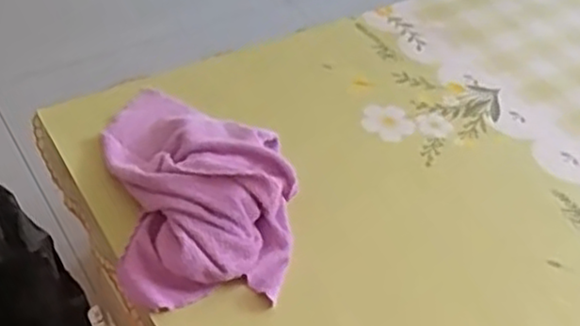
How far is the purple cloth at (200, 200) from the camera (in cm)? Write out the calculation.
Edges: (160, 91), (160, 311)
Actual size ≈ 20.0 cm
Size in the image = 311 - 91 = 220 px
Focal length ≈ 710 px
Depth = focal length · actual size / size in the image = 710 · 20.0 / 220 = 64.5 cm
